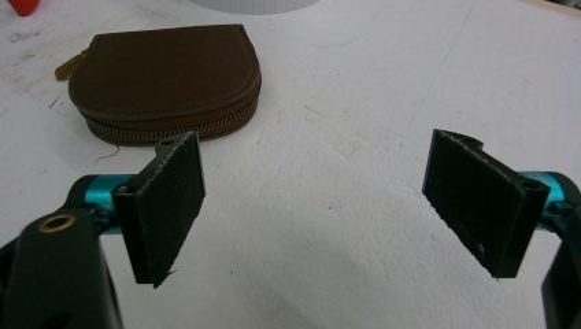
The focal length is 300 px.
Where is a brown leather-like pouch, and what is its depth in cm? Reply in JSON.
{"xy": [163, 82], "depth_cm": 16.3}
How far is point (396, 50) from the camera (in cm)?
24.1
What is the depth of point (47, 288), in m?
0.048
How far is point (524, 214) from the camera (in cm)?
6.9
